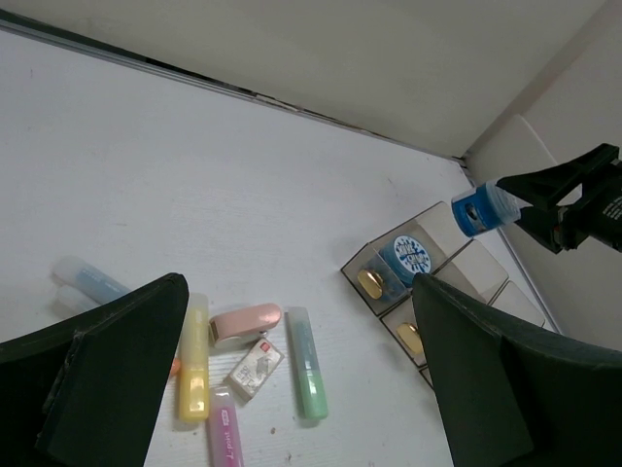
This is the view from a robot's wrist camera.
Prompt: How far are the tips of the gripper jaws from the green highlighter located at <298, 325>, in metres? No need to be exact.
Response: 0.27

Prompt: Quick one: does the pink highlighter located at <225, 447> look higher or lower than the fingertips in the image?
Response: lower

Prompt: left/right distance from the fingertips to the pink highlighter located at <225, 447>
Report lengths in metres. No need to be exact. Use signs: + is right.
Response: -0.07

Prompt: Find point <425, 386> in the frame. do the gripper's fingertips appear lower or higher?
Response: higher

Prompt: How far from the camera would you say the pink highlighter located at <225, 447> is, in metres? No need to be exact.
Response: 0.31

